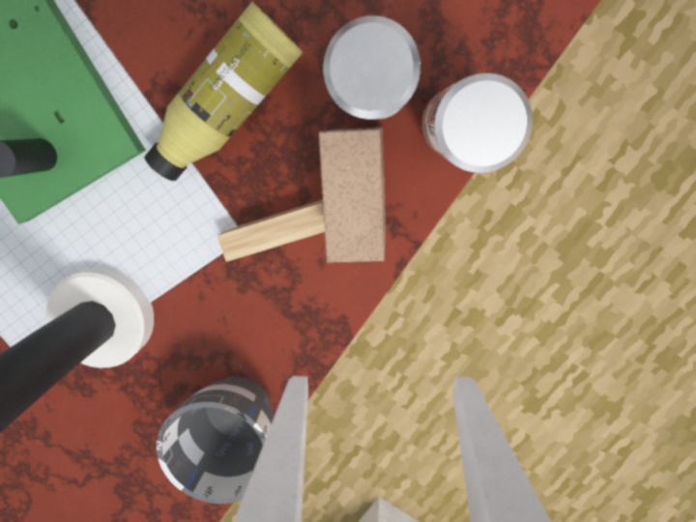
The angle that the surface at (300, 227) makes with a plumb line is 90 deg.
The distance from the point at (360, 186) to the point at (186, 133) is 14.5 cm.
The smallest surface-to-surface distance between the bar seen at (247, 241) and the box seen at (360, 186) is 0.6 cm.
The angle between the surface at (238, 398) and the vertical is 8 deg.
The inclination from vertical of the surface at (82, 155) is 90 deg.
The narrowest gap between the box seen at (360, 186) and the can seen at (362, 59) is 0.6 cm.
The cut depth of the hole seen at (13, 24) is 0.8 cm.
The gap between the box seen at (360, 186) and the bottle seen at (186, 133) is 5.4 cm.
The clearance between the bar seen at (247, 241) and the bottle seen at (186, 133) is 5.4 cm.
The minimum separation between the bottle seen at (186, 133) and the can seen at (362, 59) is 3.2 cm.
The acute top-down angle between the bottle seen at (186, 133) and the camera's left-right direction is 46 deg.
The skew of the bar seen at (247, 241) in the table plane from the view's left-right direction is 18 deg.
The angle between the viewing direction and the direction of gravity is 16 deg.
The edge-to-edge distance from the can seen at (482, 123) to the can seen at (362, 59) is 1.6 cm.
